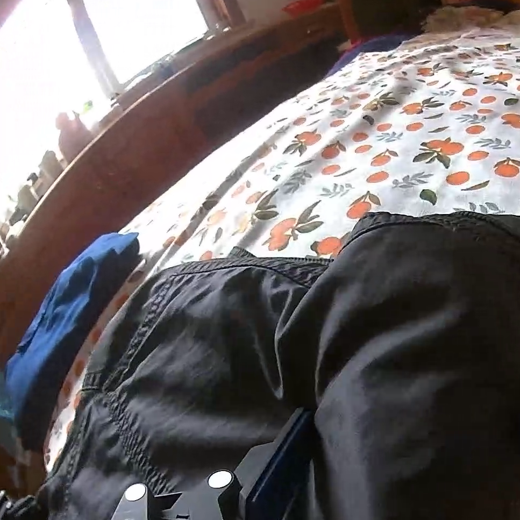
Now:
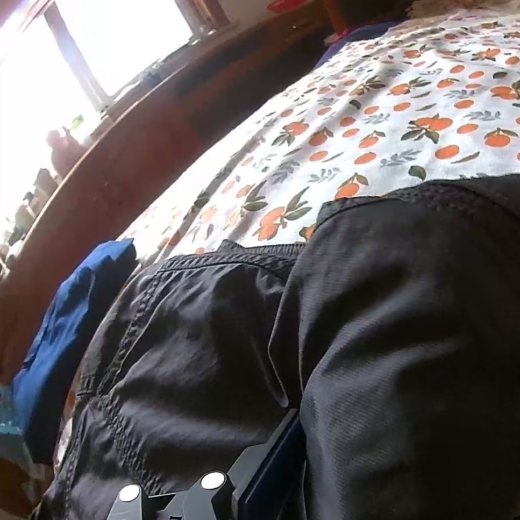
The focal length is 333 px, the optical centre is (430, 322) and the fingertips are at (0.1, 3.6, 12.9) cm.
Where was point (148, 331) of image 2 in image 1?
[156, 329]
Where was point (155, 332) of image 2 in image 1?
[163, 330]
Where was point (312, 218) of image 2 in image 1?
[325, 232]
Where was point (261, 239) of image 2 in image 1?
[272, 249]
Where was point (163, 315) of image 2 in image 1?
[171, 313]
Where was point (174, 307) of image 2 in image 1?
[182, 306]
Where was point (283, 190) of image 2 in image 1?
[295, 201]
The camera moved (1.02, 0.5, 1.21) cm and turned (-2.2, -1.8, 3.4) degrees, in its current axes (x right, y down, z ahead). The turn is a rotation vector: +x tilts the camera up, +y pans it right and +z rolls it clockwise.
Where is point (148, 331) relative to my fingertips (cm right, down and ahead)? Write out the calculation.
Match in image 1: (156, 329)
Lens distortion: too large to triangulate
Estimated depth ≈ 14.2 cm
Right of the camera ≈ -16.6 cm
Down from the camera ≈ 0.5 cm
Offset = (right, down, depth) - fingertips = (-16.6, 0.5, 14.2) - (0.1, 3.6, 12.9) = (-16.7, -3.1, 1.3) cm
Between the fingers? no
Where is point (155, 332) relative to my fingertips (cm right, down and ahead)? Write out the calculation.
Match in image 1: (163, 330)
Lens distortion: too large to triangulate
Estimated depth ≈ 14.3 cm
Right of the camera ≈ -15.9 cm
Down from the camera ≈ 0.6 cm
Offset = (right, down, depth) - fingertips = (-15.9, 0.6, 14.3) - (0.1, 3.6, 12.9) = (-16.0, -3.0, 1.4) cm
Between the fingers? no
